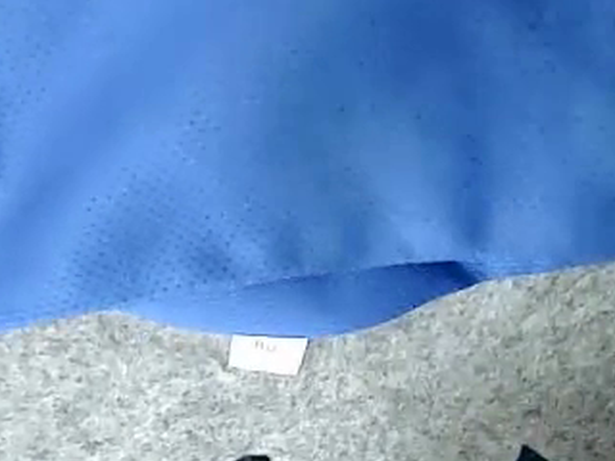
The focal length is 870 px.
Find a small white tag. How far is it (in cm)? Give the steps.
Pixel: (270, 354)
Opposite edges: (229, 353), (302, 357)
Span in the image = sqrt((302 - 229)^2 + (357 - 353)^2) = 73 px
True span: about 1.4 cm
Distance from the camera = focal length * true span / span in the image = 870 * 1.4 / 73 = 16.7 cm
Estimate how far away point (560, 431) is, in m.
0.175
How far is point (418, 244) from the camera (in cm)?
14.6
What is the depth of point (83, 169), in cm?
13.8
